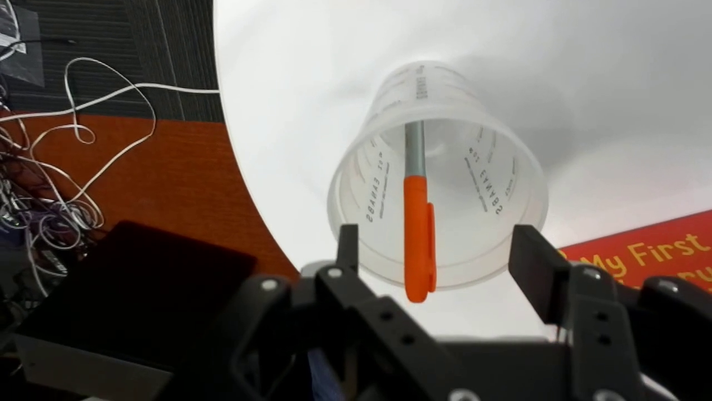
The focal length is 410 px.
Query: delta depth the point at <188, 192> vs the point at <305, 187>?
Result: It's 86.8 cm farther away.
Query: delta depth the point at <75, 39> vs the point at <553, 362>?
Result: It's 88.1 cm farther away.
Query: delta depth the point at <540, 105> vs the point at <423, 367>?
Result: It's 18.6 cm farther away.
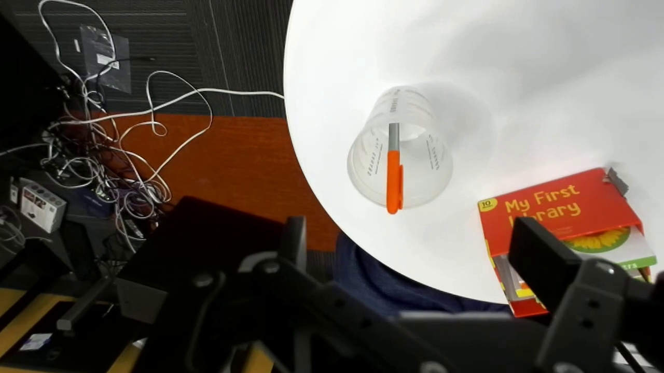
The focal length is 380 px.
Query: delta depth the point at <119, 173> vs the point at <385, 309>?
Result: It's 79.3 cm farther away.
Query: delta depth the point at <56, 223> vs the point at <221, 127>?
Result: It's 36.4 cm farther away.
